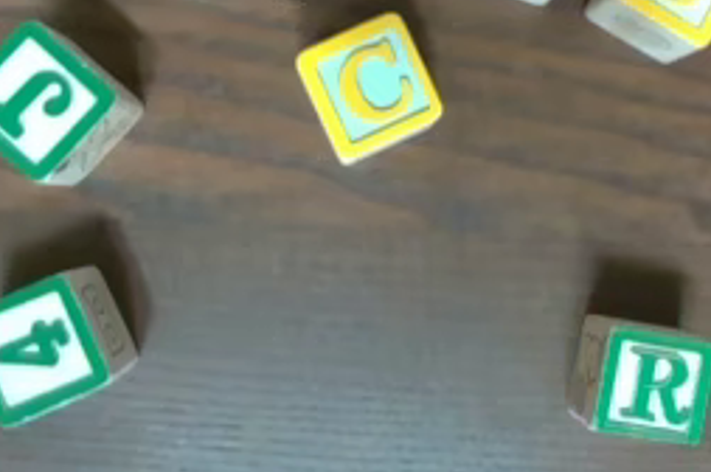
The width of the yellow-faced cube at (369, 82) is 2.9 cm.
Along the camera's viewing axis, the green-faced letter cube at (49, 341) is 22.4 cm out.
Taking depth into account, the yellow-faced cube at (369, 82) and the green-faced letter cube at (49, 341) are 10.2 cm apart.
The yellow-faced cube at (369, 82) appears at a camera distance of 23.3 cm.
